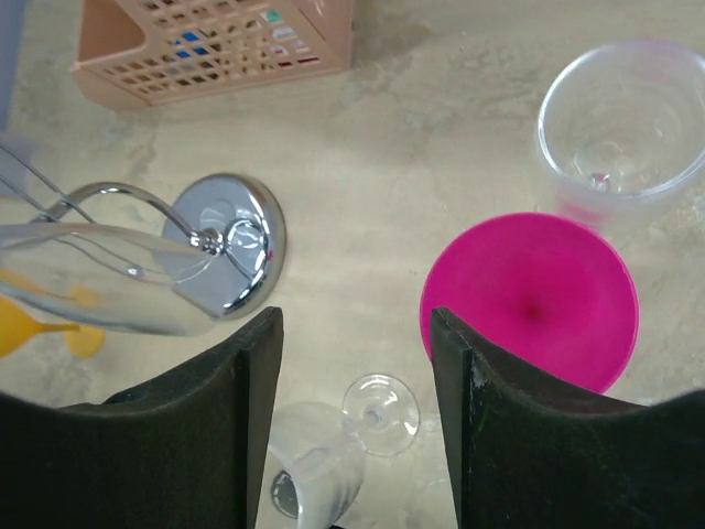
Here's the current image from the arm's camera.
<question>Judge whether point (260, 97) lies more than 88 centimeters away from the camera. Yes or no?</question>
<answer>no</answer>
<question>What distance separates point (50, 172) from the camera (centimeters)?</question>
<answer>Maybe 57 centimeters.</answer>
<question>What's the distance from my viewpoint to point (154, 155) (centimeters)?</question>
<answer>Somewhere near 49 centimeters.</answer>
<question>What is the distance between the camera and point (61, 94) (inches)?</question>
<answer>23 inches or so.</answer>
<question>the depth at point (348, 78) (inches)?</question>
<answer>Depth: 16 inches.</answer>
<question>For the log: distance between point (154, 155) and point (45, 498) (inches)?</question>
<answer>Just about 20 inches.</answer>
